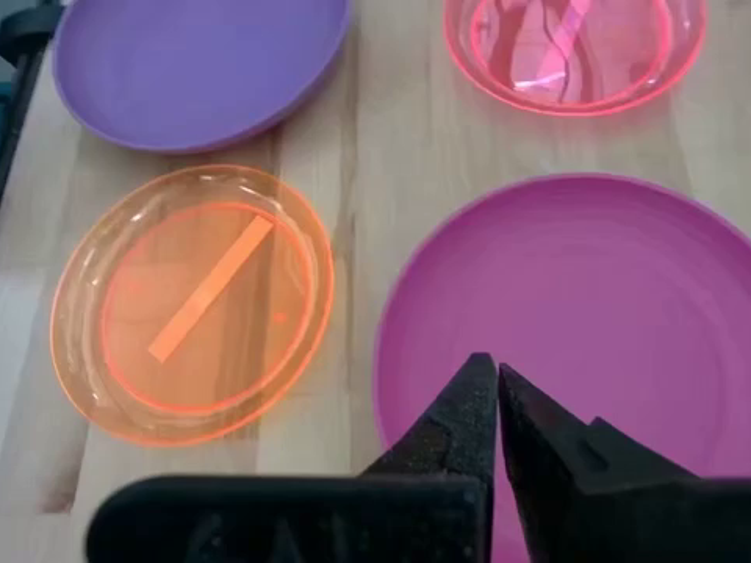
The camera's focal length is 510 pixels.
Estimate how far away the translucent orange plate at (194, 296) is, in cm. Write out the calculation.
True span ≈ 16.0 cm
Edge pixels: (109, 430), (276, 180)
Apparent span = √((276 − 109)² + (430 − 180)²) = 301 px
Distance = focal length × true span / apparent span = 510 × 16.0 / 301 = 27.1 cm
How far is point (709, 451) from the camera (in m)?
0.222
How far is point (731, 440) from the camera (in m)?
0.221
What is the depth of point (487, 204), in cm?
25.7
